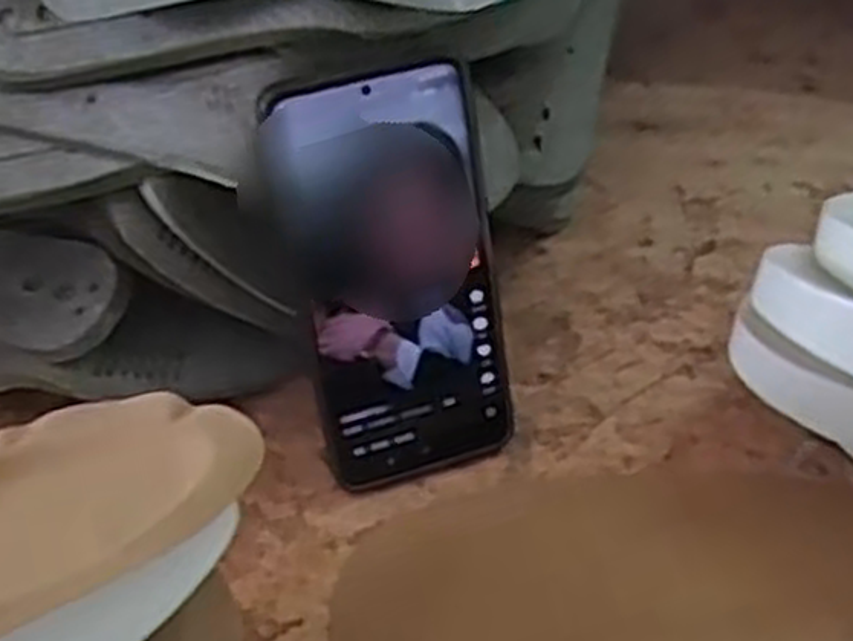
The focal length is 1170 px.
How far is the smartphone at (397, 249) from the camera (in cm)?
44.3
